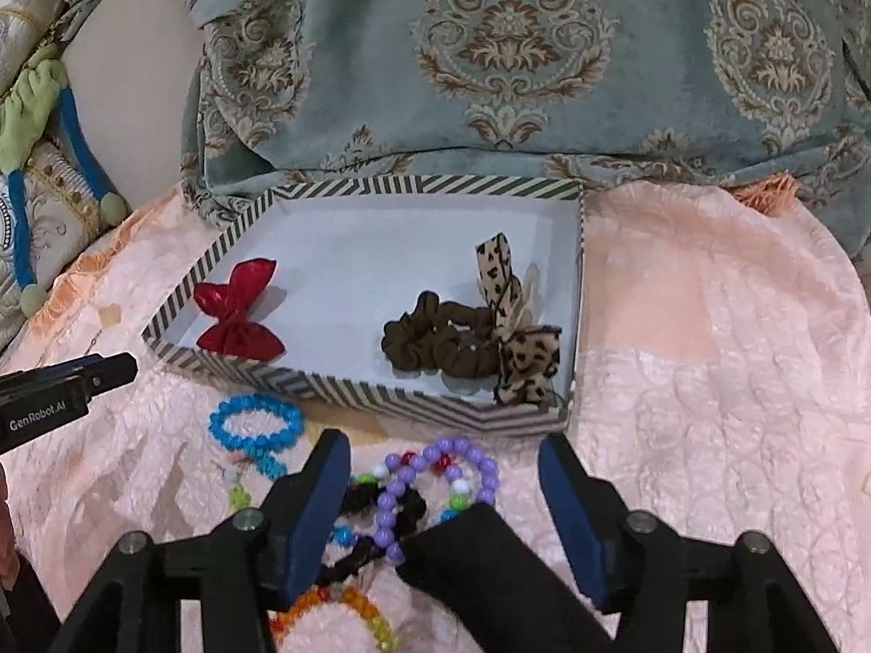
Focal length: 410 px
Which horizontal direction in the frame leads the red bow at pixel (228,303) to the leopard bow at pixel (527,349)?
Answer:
right
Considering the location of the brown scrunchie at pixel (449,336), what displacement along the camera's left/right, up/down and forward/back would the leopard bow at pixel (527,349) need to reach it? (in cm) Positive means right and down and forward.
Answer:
-3.5, -0.5, +5.3
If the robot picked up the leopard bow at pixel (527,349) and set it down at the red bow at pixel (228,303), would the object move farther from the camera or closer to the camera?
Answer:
farther
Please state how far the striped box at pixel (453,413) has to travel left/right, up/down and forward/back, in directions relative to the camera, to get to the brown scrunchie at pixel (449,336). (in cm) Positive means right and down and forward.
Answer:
-0.1, -3.9, +3.1
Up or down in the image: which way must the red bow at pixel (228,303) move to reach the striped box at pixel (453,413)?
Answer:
down
